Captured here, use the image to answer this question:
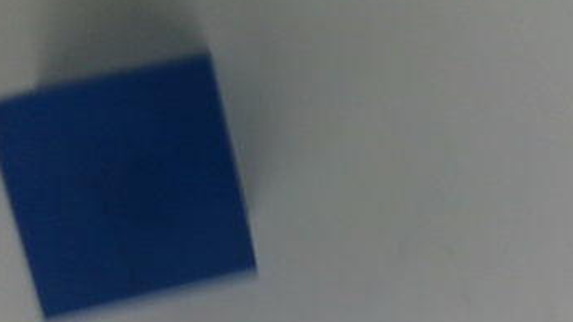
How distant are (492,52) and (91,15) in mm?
116

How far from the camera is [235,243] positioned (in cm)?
16.7

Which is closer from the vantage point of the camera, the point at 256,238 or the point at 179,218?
the point at 179,218

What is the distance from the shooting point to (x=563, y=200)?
23.3 centimetres

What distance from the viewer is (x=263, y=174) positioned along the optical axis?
0.23m

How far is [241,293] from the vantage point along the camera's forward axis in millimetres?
231

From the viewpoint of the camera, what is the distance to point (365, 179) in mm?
228

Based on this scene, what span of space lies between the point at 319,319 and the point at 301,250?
2.4cm

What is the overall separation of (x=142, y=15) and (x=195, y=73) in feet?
0.20

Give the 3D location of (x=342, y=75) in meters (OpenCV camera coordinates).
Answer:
(0.017, -0.025, 0.222)

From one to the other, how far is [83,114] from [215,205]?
3.4 cm

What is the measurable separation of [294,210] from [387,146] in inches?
1.35

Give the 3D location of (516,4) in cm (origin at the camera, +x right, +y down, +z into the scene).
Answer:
(6.8, -4.6, 22.1)

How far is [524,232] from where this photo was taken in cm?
23.4

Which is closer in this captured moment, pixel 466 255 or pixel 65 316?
pixel 65 316

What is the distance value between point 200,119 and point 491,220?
4.42 inches

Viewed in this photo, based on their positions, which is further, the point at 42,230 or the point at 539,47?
the point at 539,47

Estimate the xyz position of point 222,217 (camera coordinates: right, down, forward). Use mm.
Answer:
(-14, 12, 166)

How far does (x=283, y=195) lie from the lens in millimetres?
227

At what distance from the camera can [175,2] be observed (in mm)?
215

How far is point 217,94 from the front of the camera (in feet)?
0.54
